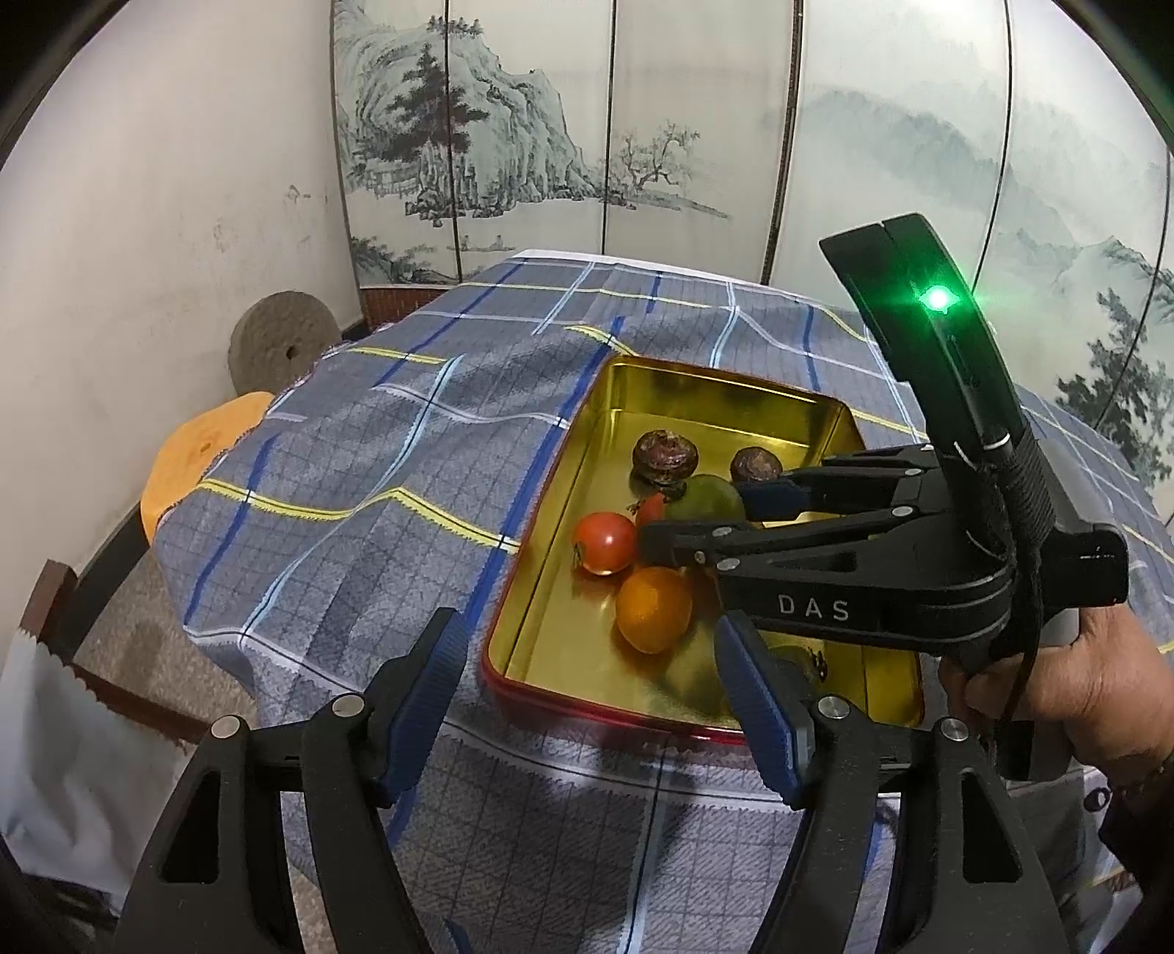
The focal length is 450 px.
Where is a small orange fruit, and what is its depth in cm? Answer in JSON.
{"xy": [654, 601], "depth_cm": 18.6}
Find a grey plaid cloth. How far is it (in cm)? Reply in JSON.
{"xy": [381, 498], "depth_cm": 23.4}
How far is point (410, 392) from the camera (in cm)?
30.2
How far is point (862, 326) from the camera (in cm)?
50.8
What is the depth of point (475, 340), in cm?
42.4
